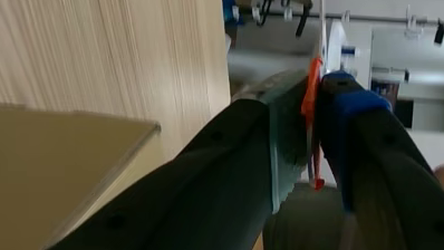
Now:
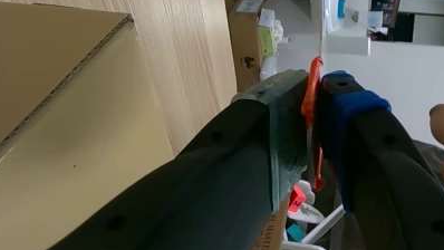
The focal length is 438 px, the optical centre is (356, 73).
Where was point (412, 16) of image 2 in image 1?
[411, 102]
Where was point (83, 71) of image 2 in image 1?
[116, 176]
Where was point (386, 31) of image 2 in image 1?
hidden
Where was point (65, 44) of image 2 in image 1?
[100, 150]
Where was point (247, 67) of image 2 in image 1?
hidden
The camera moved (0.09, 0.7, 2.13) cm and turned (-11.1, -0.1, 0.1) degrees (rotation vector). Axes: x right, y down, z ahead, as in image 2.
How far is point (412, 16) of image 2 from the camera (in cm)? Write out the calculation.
In image 1: (411, 102)
Lens distortion: small
Corrected for the turn = (411, 102) rotated by (11.1, 0.1, -0.1) degrees = (412, 17)
Parallax in y = 17 - 16 = 1 px, too small to triangulate
Depth by eye ≈ 273.6 cm
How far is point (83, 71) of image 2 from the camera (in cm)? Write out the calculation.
In image 1: (116, 176)
Lens distortion: too large to triangulate
Depth by eye ≈ 13.2 cm
